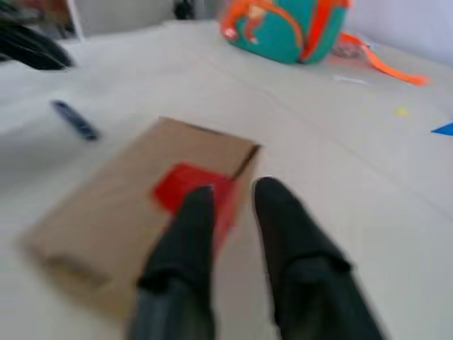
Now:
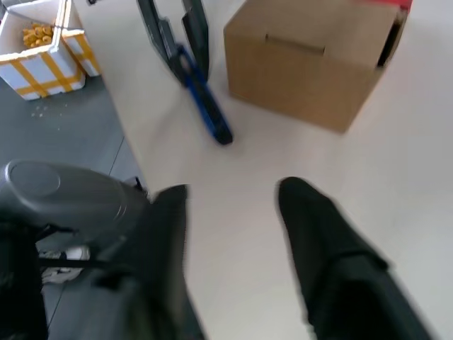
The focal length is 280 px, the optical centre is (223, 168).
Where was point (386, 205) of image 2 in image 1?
out of view
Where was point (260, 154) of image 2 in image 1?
out of view
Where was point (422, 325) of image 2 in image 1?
on the gripper
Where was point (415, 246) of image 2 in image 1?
out of view
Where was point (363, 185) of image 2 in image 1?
out of view
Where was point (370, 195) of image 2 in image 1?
out of view
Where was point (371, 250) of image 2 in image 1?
on the gripper
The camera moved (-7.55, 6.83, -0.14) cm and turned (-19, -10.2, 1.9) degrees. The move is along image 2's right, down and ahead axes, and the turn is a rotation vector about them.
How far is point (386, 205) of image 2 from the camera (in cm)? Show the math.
In image 1: out of view, so can't triangulate
Depth by eye: about 17.9 cm
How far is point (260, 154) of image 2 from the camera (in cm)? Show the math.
In image 1: out of view, so can't triangulate
Depth by eye: about 21.0 cm
